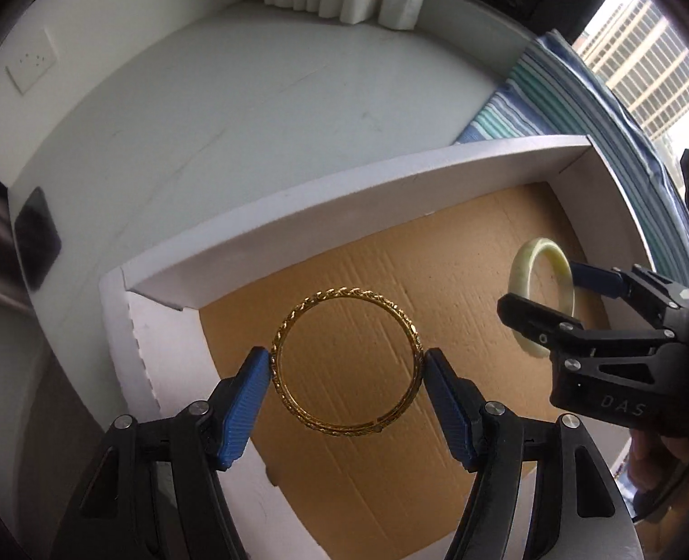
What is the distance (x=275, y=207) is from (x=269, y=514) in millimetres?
183

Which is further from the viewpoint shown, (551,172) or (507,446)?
(551,172)

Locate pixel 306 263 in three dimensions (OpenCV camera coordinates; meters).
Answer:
(-0.030, -0.013, 0.215)

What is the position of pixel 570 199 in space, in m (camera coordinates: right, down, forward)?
(0.298, -0.106, 0.266)

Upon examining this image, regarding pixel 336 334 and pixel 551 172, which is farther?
pixel 551 172

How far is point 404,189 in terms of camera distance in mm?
158

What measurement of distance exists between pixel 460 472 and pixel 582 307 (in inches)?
9.60

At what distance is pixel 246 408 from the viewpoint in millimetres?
83

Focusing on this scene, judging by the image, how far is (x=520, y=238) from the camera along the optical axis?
0.836ft

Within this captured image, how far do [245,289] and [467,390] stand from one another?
6.74 inches

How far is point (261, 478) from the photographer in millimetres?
153

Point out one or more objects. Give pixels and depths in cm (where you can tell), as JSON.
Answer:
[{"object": "gold twisted bangle", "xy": [302, 307]}, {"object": "white box", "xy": [347, 198], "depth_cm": 13.6}, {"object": "jade bangle", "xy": [520, 270]}]

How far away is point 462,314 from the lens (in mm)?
223

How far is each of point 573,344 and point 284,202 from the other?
13.5 centimetres

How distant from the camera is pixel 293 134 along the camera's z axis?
25.6 centimetres

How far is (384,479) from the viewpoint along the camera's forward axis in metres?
0.181

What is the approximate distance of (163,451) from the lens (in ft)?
0.193

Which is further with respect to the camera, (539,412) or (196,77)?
(196,77)
